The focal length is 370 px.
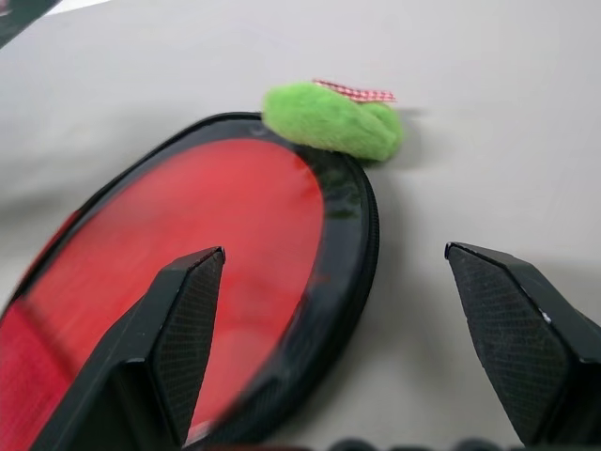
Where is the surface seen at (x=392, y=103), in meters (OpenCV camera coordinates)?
(0.055, -0.069, 0.210)

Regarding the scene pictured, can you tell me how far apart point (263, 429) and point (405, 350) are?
0.180 ft

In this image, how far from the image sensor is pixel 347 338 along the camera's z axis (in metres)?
0.14

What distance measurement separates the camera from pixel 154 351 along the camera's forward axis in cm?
6.1

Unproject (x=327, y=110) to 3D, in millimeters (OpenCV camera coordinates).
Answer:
(14, -53, 169)

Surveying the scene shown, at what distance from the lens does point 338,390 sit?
12.8 cm

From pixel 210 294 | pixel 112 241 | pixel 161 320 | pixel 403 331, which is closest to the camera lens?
pixel 161 320

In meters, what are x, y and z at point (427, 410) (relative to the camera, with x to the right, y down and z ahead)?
(0.042, 0.059, 0.116)

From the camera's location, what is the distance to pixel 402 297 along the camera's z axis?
0.14m

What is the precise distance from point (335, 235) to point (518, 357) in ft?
0.30

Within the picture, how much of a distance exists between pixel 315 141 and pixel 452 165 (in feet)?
0.21

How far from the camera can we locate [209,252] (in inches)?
3.87

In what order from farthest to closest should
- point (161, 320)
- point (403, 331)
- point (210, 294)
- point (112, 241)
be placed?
1. point (112, 241)
2. point (403, 331)
3. point (210, 294)
4. point (161, 320)

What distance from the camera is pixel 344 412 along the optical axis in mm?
124

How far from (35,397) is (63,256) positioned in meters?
0.10

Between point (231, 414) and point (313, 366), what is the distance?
0.105 feet

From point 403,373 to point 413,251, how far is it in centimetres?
4.9

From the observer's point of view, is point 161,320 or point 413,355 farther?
point 413,355

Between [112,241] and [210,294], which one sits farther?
[112,241]

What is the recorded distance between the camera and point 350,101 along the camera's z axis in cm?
17.2

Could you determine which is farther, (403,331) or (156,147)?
(156,147)

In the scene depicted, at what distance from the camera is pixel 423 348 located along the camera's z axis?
0.13 meters

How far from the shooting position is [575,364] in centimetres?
5.9
